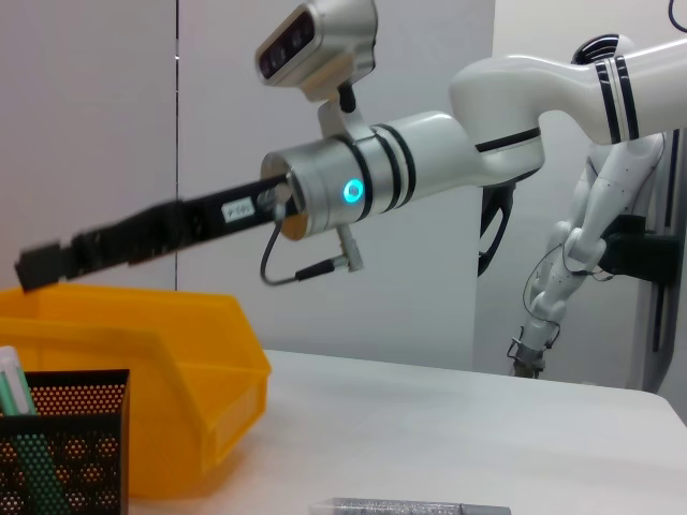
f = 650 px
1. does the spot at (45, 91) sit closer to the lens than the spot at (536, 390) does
nope
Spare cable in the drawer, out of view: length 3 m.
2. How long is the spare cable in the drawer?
3 m, per the note.
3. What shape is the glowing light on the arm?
It's a round ring.
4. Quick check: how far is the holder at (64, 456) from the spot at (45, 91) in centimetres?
69 centimeters
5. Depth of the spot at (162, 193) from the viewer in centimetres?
87 centimeters
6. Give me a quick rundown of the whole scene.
A white robot arm with black bands and a dark tool on its end reaches over a white table. At the left there's a yellow-orange plastic bin with a black perforated container in front of it, and a grey item lies at the bottom edge. Another white arm hangs by the wall in the background on the right.
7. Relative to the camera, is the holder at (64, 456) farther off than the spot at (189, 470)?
nope
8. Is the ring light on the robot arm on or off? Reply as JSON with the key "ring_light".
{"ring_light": "on"}
